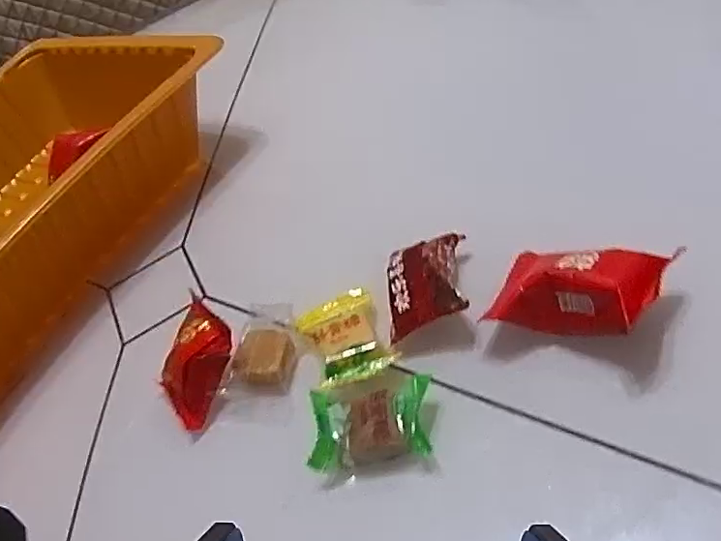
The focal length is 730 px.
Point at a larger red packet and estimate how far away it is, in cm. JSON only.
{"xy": [583, 292], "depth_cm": 24.0}
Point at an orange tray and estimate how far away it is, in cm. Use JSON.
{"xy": [152, 50], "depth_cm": 37.5}
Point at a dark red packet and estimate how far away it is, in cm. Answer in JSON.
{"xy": [428, 283], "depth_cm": 27.8}
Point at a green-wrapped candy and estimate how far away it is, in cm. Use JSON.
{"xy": [375, 423], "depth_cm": 25.1}
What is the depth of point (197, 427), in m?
0.28
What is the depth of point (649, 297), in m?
0.23
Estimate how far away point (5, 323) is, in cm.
31.7
